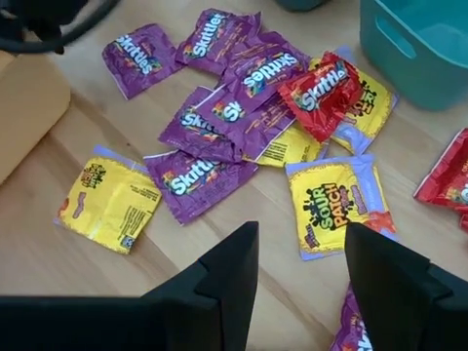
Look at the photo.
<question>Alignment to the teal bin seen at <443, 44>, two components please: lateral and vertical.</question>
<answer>Right: 16.1 centimeters, up: 7.1 centimeters.</answer>
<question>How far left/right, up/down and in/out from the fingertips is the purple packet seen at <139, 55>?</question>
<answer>Left: 15.2 centimeters, up: 6.1 centimeters, forward: 26.2 centimeters.</answer>
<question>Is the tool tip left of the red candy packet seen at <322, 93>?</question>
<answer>Yes.</answer>
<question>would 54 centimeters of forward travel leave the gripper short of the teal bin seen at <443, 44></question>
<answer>No.</answer>
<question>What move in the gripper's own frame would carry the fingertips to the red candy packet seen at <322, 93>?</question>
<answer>Right: 3.0 centimeters, up: 3.0 centimeters, forward: 17.3 centimeters.</answer>
